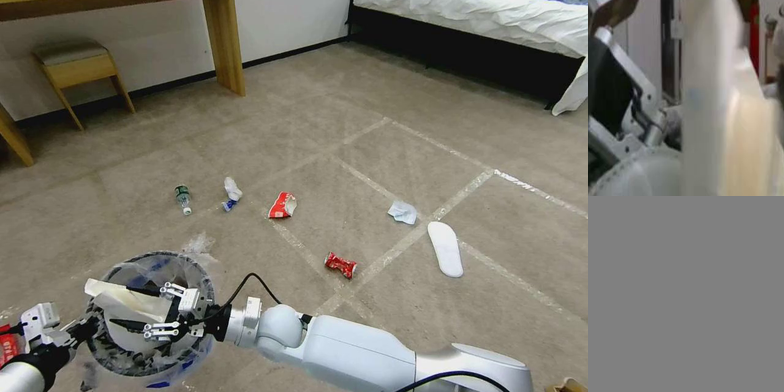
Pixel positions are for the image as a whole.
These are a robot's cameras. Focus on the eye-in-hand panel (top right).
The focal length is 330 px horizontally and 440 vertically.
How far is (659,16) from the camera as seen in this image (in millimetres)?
2222

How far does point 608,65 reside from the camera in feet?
0.64

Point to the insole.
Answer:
(715,174)

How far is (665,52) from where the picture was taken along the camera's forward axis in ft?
8.27

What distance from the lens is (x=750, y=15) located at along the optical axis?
8.393 ft
